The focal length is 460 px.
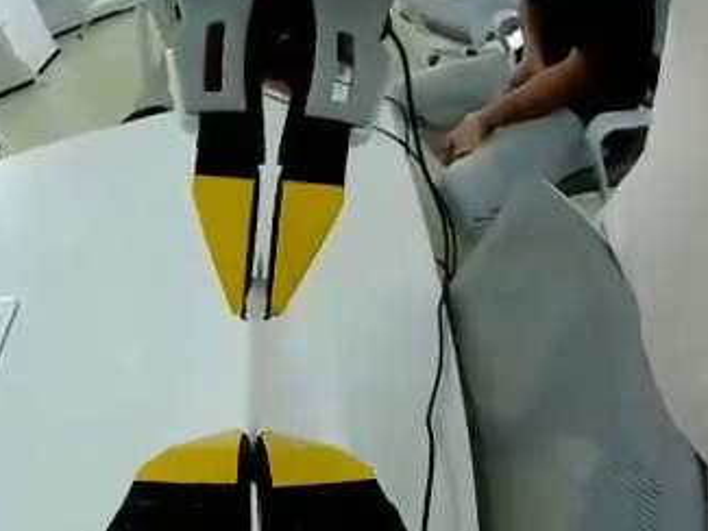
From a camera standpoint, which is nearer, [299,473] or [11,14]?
[299,473]

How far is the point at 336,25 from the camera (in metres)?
0.146

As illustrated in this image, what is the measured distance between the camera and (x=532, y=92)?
2.880ft

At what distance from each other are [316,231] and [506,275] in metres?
0.298

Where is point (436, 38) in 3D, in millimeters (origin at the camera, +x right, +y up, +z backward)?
(375, 897, -1691)

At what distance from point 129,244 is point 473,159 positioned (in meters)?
0.688

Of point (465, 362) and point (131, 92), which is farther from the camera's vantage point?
point (131, 92)

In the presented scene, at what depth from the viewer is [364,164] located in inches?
24.95

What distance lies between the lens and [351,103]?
14.9 cm

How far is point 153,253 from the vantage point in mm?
572

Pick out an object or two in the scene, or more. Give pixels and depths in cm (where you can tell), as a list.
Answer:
- grey mesh chair (565,436)
- white table (42,414): 42.6 cm
- black cable (438,357)
- seated person (565,22): 79.2 cm
- clear plastic zip bag (253,375)

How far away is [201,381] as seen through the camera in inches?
17.68

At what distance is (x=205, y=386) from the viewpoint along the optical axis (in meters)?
0.447

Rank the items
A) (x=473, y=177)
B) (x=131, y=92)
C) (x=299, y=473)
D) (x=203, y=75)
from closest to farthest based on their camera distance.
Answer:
(x=299, y=473) → (x=203, y=75) → (x=473, y=177) → (x=131, y=92)

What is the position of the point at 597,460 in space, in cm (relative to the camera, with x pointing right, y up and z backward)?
(18.6, -14.3, -28.2)

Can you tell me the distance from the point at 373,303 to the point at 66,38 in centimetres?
508.7

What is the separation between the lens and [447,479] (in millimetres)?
367

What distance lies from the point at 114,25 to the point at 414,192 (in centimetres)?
450.6
